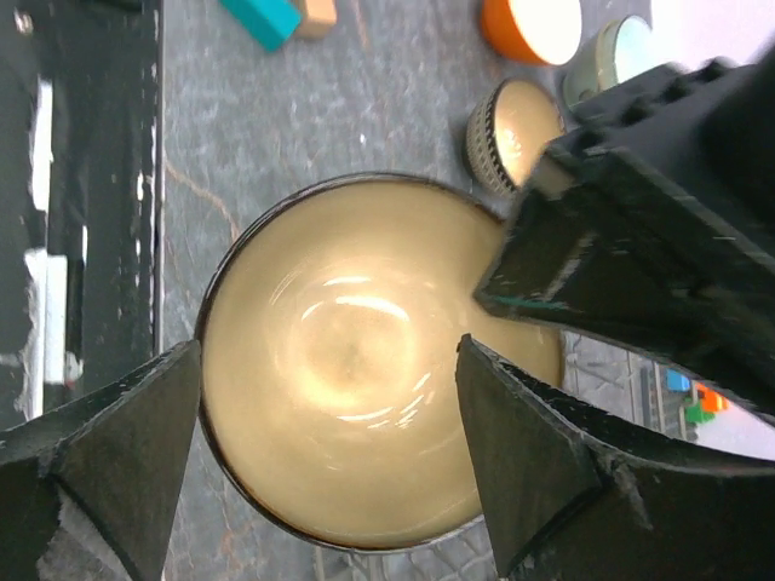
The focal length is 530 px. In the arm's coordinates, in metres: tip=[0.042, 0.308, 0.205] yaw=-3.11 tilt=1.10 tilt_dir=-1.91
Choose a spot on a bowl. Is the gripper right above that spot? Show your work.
Bowl: at (338, 314)
Spot straight below the gripper: (251, 349)
Offset right in the picture ≈ 0.043 m
Offset up in the picture ≈ 0.015 m
Picture right, in the arm's axes = (cos(yaw), sin(yaw)) = (cos(-3.11), sin(-3.11)) = (-1.000, -0.032)
Picture up, in the arm's axes = (-sin(yaw), cos(yaw)) = (0.032, -1.000)
Move = offset right × picture right + offset up × picture up = 0.043 × (-1.000, -0.032) + 0.015 × (0.032, -1.000) = (-0.043, -0.016) m
Target = tip + move = (0.042, 0.308) + (-0.043, -0.016) = (-0.001, 0.292) m
Distance to move = √((-0.043)² + (-0.016)²) = 0.046 m
Lined up (within 0.02 m)? 0.046 ≥ 0.02, so no
